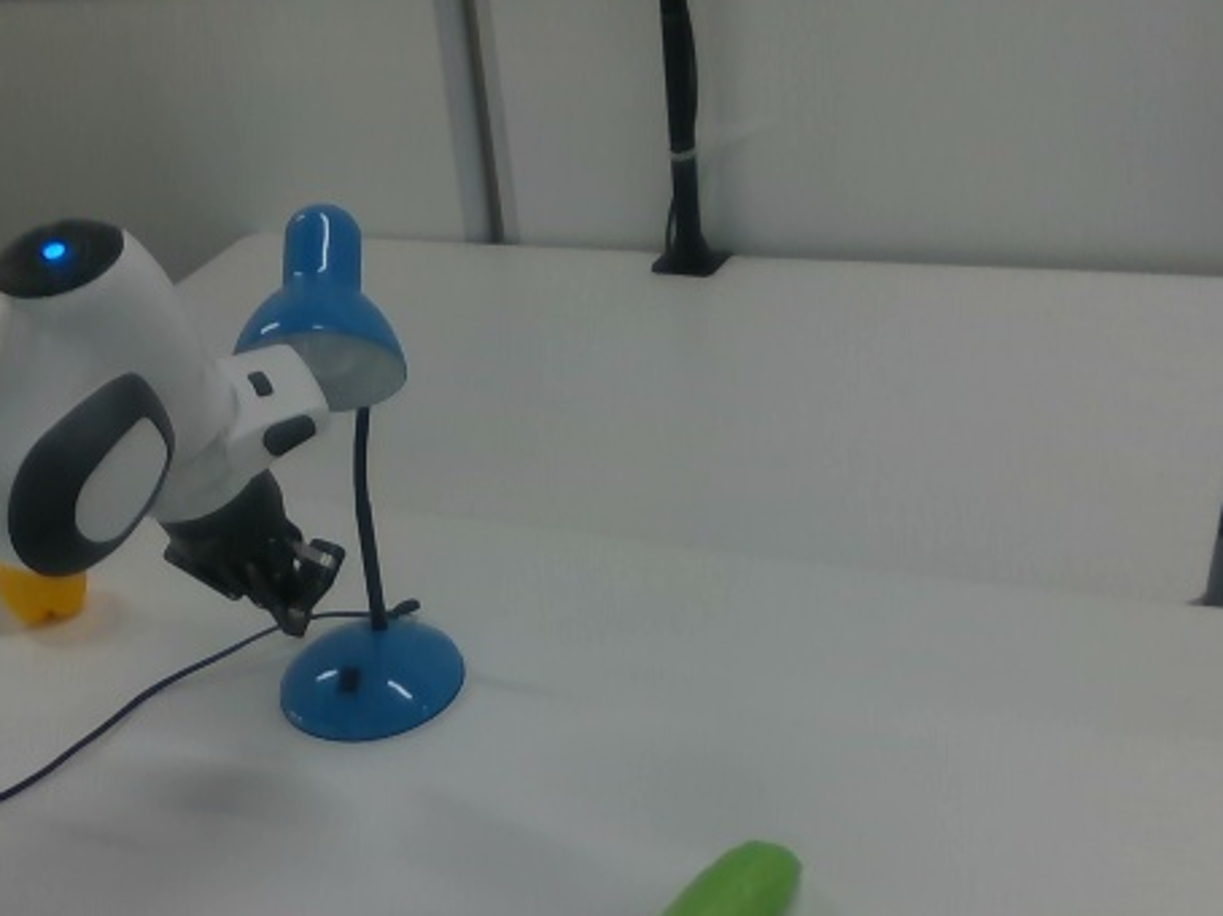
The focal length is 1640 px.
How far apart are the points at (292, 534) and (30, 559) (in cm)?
22.3
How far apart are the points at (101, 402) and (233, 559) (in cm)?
18.6
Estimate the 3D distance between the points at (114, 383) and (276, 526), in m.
0.188
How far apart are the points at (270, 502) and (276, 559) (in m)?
0.045
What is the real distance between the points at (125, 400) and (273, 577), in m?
0.233
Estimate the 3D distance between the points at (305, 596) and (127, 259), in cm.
28.6
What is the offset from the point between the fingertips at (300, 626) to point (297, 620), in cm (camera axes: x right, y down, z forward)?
0.1, -0.4, -2.1
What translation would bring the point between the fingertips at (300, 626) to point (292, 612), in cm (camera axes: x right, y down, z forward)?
-0.2, -1.0, -3.0
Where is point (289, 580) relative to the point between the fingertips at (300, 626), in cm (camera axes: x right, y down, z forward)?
-0.2, -3.1, -4.1
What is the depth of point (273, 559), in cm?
102.4
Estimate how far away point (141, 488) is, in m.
0.854
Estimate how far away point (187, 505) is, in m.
0.939
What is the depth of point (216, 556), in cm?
99.0
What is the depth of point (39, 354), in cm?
81.6
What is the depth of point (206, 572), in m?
1.073
